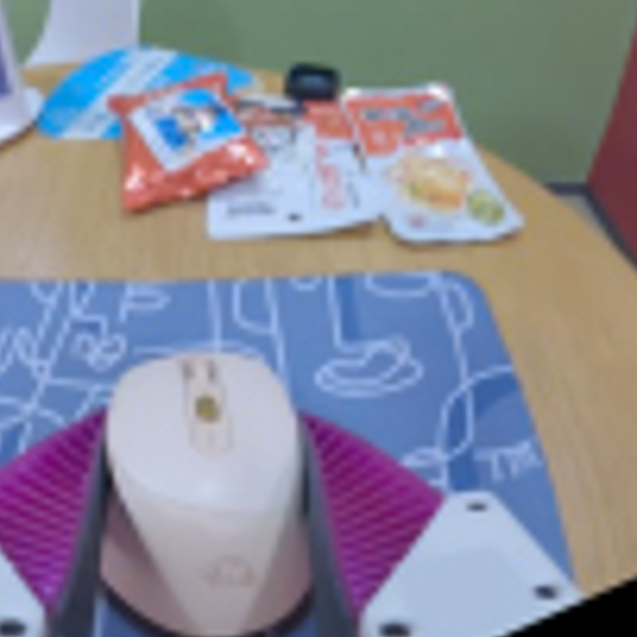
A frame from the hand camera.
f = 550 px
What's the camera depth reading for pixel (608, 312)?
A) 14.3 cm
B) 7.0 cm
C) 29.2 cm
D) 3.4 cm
C
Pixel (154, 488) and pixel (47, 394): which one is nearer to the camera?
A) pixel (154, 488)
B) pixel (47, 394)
A
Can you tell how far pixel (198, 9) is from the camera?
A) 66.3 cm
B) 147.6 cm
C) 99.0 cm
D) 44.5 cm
C
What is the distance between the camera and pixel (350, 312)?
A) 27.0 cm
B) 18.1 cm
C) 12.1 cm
A
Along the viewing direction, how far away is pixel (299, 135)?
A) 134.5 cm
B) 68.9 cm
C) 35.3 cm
C
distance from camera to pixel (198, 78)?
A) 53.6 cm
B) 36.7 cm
B
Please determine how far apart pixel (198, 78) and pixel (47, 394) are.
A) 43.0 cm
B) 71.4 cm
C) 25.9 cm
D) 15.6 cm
C
